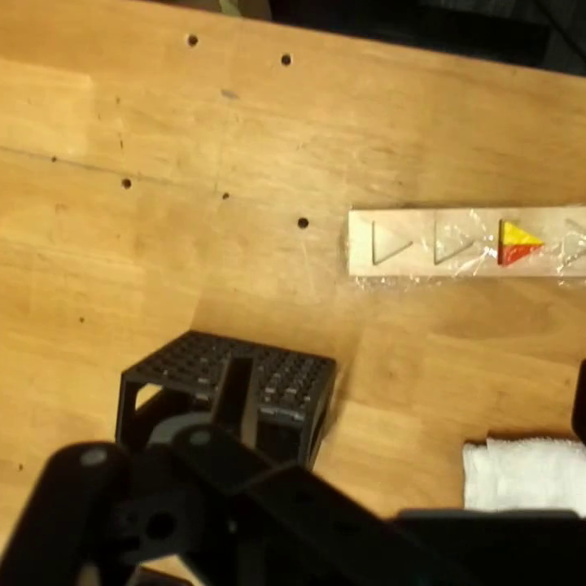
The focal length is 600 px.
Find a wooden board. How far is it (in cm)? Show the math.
Pixel: (405, 242)
Endpoints: (491, 208), (491, 276)
Apparent size = 276 − 208 = 68 px
Real size ≈ 5.3 cm
Depth = focal length × real size / apparent size = 600 × 5.3 / 68 = 46.8 cm
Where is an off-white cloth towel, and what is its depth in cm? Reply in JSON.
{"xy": [540, 473], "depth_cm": 48.7}
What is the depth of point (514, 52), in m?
1.124
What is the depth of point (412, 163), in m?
0.479
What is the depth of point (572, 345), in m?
0.486
